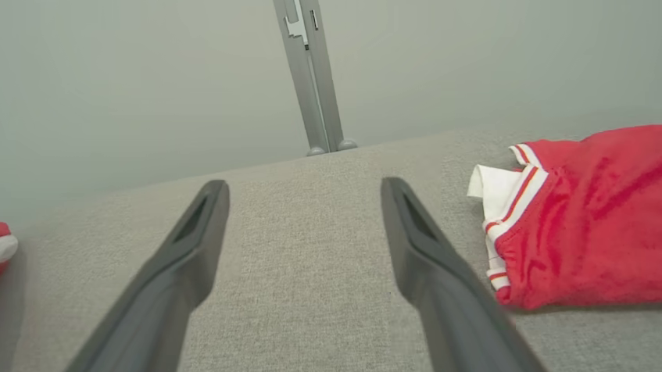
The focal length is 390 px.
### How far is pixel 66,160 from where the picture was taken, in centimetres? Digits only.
81.3

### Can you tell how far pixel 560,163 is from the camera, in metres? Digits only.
0.331

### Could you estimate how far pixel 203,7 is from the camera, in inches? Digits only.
26.0

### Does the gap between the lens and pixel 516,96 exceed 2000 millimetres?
No

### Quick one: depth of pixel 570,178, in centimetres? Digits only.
29.8

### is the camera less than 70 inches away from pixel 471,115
Yes

